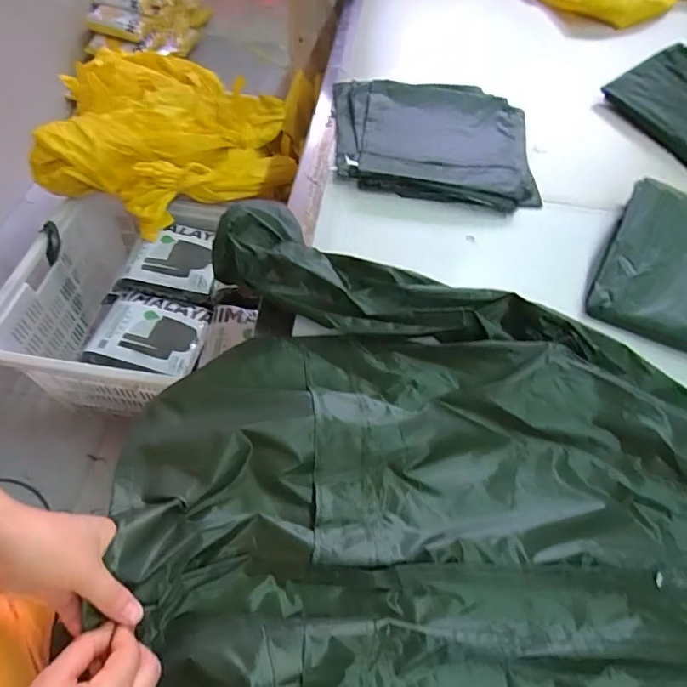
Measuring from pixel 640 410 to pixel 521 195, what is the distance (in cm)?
40.4

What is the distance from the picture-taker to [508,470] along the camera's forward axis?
50.7 centimetres

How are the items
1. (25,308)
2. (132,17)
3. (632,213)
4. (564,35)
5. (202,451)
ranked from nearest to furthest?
(202,451)
(632,213)
(25,308)
(564,35)
(132,17)

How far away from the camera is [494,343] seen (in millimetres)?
543

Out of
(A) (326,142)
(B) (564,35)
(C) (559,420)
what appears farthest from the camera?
(B) (564,35)

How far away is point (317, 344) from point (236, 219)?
177 millimetres

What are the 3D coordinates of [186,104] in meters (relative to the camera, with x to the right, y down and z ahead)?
(-0.487, -0.743, 1.469)

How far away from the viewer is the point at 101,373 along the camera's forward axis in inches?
39.95

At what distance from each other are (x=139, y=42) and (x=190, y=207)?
1.14 metres

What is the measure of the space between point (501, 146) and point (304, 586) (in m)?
0.77

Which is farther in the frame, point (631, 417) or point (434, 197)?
point (434, 197)

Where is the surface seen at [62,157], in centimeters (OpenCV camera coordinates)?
(-71.7, -47.4, 120.8)

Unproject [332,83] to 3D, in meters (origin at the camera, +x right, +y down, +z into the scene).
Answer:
(-0.023, -0.531, 0.967)

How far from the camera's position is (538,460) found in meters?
0.52

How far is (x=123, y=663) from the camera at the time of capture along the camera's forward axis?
0.31 m

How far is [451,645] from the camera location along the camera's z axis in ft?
1.29

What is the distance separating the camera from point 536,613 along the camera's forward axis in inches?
16.89

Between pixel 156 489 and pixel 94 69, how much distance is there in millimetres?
1412

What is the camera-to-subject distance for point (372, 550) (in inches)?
16.66

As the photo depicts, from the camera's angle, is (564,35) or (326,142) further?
(564,35)

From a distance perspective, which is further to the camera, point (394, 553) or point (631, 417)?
point (631, 417)

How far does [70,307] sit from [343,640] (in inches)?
48.64

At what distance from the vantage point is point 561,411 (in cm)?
52.2
